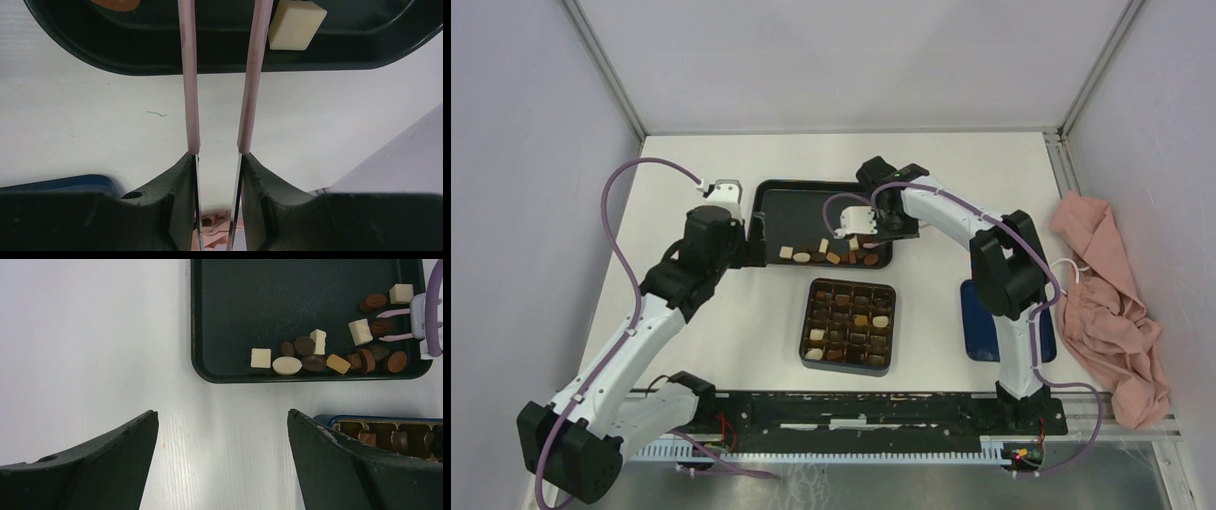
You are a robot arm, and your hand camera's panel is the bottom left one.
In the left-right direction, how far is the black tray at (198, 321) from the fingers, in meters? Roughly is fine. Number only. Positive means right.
-0.04
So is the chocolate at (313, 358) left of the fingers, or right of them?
right
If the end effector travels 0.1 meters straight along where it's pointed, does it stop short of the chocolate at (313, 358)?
Yes
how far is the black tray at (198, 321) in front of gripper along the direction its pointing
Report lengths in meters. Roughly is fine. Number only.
0.20
